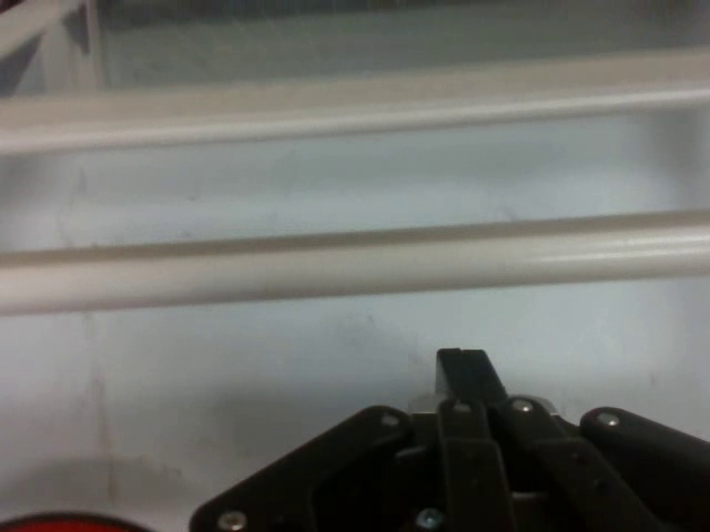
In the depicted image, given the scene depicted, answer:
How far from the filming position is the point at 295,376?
30.5cm

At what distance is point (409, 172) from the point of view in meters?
0.354

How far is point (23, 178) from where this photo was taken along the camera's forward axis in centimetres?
36.7

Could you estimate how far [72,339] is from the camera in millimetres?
320

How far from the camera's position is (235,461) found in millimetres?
289

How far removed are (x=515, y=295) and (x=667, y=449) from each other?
194 mm

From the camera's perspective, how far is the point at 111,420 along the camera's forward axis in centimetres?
30.1

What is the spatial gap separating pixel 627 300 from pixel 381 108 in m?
0.181

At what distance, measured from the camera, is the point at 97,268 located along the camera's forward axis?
0.675 ft

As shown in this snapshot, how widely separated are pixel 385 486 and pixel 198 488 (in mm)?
181

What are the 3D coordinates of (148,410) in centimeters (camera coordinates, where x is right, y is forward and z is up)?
(-9.3, 30.2, -6.5)

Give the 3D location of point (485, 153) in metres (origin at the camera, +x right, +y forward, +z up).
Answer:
(0.069, 0.356, 0.059)

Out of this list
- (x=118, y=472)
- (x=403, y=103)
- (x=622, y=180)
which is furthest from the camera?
(x=622, y=180)

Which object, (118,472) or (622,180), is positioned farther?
(622,180)

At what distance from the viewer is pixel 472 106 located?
18.6cm

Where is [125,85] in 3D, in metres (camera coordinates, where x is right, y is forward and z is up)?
(-0.133, 0.393, 0.104)

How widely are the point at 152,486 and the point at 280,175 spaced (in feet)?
0.542

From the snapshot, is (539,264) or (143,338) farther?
(143,338)

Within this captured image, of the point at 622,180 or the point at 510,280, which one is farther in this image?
the point at 622,180

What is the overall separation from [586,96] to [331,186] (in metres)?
0.184

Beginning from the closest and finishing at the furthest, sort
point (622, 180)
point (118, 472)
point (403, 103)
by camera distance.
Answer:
point (403, 103), point (118, 472), point (622, 180)

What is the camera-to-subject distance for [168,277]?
0.676ft

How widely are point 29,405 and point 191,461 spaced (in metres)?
0.082
